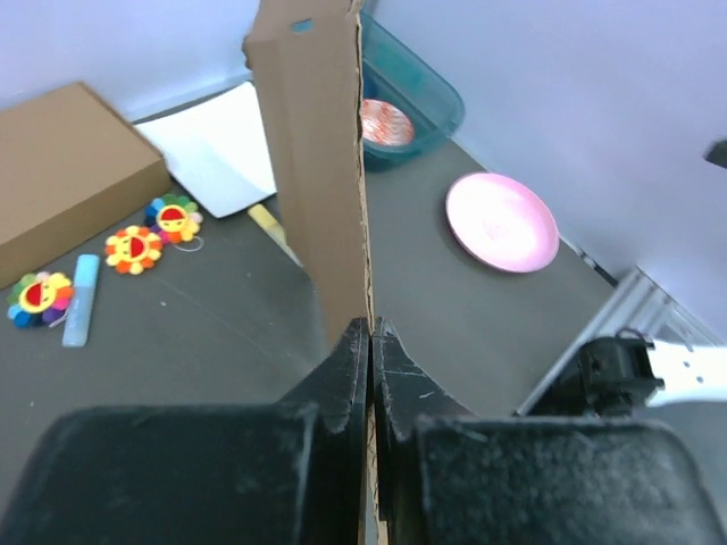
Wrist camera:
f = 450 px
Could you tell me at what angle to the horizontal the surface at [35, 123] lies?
~1°
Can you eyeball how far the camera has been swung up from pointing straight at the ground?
~31°
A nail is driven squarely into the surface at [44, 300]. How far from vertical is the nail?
~8°
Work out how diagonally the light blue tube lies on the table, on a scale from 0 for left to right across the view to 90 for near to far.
~84°
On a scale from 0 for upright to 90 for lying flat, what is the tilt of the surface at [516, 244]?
~87°
